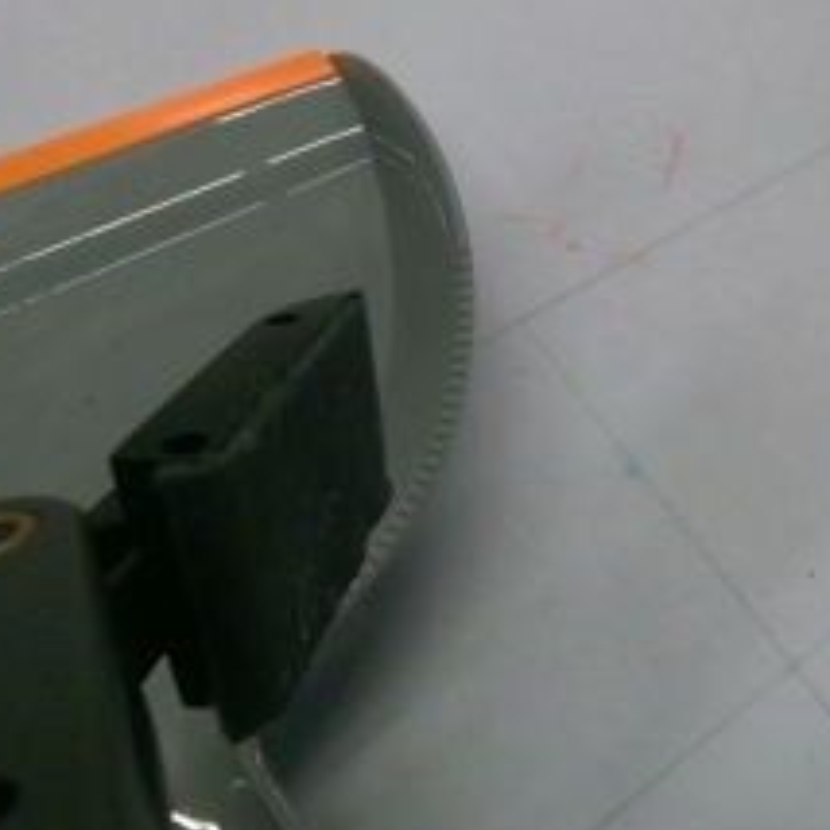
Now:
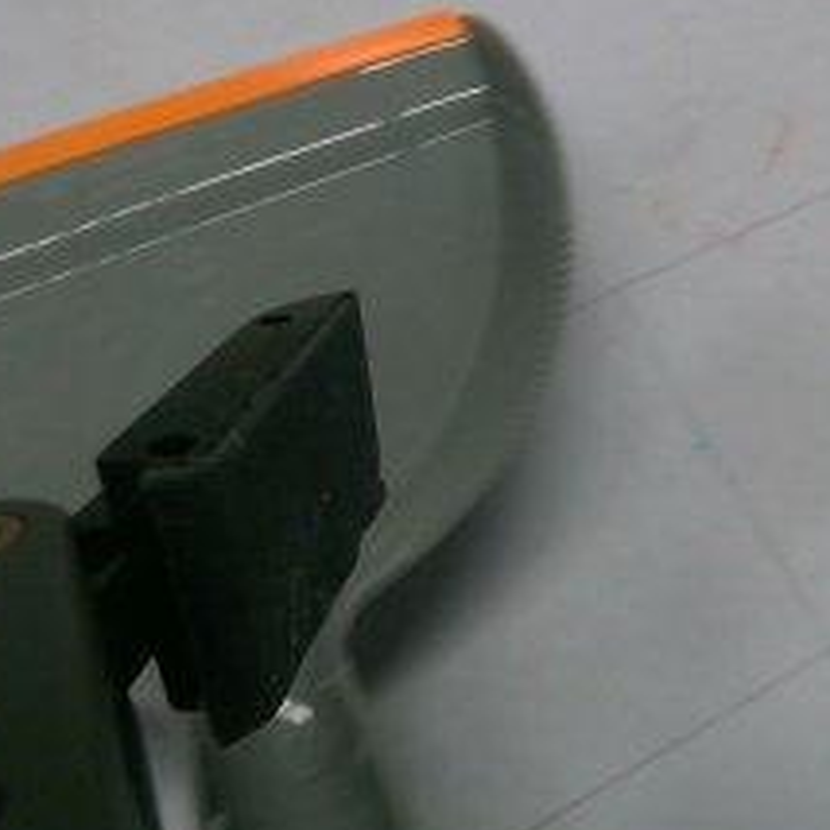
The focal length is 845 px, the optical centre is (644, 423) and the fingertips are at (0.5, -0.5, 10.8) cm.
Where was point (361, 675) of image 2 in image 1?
[277, 776]
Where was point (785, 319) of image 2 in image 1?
[700, 333]
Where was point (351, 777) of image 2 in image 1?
out of view
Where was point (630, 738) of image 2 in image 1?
[591, 795]
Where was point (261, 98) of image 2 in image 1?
[107, 154]
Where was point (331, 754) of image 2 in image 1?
out of view
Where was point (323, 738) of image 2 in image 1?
out of view
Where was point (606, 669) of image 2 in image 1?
[557, 721]
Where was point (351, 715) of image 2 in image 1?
[274, 811]
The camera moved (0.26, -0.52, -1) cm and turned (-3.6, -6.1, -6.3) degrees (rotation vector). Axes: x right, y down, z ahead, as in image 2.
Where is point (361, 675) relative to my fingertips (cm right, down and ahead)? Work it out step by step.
Match in image 1: (277, 776)
Lens distortion: small
Without the rotation = (277, 776) rotated by (3.6, 6.1, 6.3) degrees = (355, 668)
Shift in y = 668 - 675 = -7 px, too small to triangulate
Estimated depth ≈ 16.0 cm
Right of the camera = (x - centre x) × depth / focal length = (361 - 644) × 16.0 / 845 = -5.4 cm
Down from the camera = (y - centre y) × depth / focal length = (675 - 423) × 16.0 / 845 = 4.8 cm
Offset = (right, down, depth) - fingertips = (-5.4, 4.8, 16.0) - (0.5, -0.5, 10.8) = (-5.9, 5.3, 5.2) cm
Would the fingertips close on that exact spot? no
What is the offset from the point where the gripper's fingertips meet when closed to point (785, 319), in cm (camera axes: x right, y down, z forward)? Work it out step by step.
Match in image 1: (700, 333)
Lens distortion: small
Without the rotation = (700, 333) rotated by (3.6, 6.1, 6.3) degrees = (805, 289)
Shift in y = 289 - 319 = -30 px
Pixels from centre = 289 - 423 = -134 px
Depth = (focal length × move down - pixels from centre × move ahead) / shift = (845 × (-0.52) - (-134) × (-1)) / (-30) = (-439.4 - 134) / (-30) = -573.4 / (-30) = 19.1 cm
Right of the camera = (x - centre x) × depth / focal length = (785 - 644) × 19.1 / 845 = 3.2 cm
Down from the camera = (y - centre y) × depth / focal length = (319 - 423) × 19.1 / 845 = -2.4 cm
Offset = (right, down, depth) - fingertips = (3.2, -2.4, 19.1) - (0.5, -0.5, 10.8) = (2.7, -1.9, 8.3) cm
Would the fingertips close on that exact spot? no
